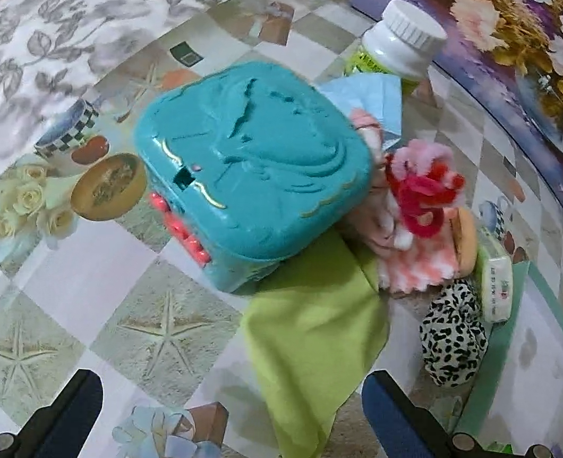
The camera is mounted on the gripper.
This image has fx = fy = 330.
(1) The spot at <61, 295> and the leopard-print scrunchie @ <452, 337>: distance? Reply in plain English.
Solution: Somewhere around 22.8 cm.
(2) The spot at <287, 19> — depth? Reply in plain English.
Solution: It's roughly 30.9 cm from the lens.
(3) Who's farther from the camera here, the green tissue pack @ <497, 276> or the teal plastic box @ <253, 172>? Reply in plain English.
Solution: The farther one is the green tissue pack.
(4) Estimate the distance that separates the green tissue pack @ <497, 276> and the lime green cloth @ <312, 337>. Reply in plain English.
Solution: Close to 13.1 cm.
